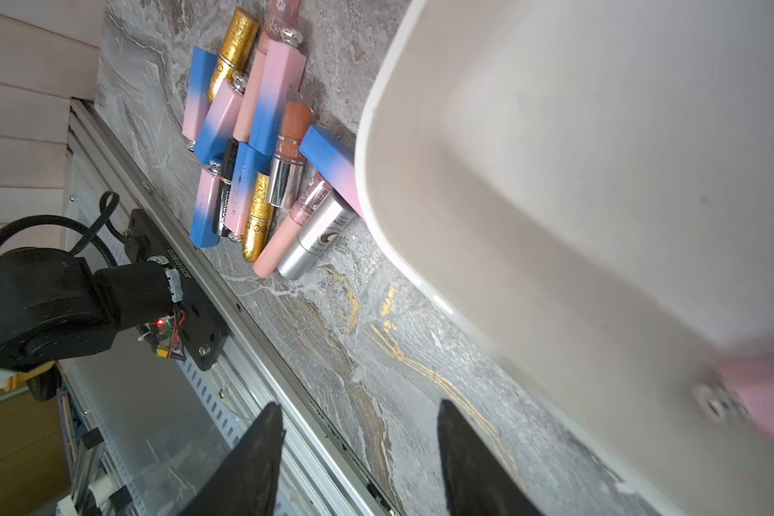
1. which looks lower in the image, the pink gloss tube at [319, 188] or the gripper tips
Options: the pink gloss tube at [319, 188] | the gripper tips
the gripper tips
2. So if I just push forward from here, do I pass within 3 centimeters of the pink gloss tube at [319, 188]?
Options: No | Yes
No
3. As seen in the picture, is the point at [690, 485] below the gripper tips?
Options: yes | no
yes
